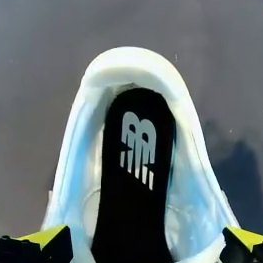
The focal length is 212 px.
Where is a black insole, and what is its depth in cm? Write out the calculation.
Location: (130, 205)
Opposite edges: (101, 183), (167, 185)
Size in pixels = sqrt((167 - 101)**2 + (185 - 183)**2) = 66 px
True size ~ 5.3 cm
Depth = focal length * true size / size in pixels = 212 * 5.3 / 66 = 17.0 cm
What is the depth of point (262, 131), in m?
0.21
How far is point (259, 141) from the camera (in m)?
0.21
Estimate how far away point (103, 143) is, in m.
0.17
